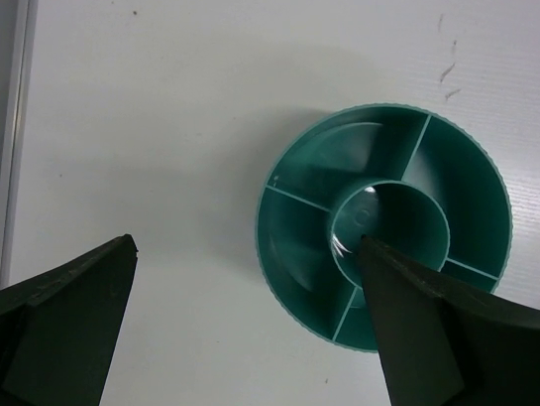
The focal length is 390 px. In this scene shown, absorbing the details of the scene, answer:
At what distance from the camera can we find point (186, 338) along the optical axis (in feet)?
1.131

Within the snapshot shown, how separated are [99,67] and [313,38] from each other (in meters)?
0.183

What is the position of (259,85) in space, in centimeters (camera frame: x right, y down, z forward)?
(-0.9, -9.6, 31.8)

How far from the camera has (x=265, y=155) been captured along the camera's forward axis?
12.70 inches

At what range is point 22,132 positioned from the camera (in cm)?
34.1

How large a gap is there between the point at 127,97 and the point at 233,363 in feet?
0.817

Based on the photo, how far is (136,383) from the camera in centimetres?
35.3

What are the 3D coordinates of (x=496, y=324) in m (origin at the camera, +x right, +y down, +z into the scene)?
(0.037, 0.020, 0.064)

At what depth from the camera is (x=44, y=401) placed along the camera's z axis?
0.088 metres

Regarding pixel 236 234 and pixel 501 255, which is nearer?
pixel 501 255

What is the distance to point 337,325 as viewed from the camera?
0.778ft

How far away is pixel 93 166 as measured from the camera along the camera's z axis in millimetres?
336

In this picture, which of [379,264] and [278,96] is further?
[278,96]

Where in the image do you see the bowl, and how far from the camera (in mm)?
(296,239), 304 mm

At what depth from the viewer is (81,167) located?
33.7 centimetres

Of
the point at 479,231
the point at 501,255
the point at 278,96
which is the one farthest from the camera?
the point at 278,96

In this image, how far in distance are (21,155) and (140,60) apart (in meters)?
0.139

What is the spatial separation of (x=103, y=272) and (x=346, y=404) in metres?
0.291
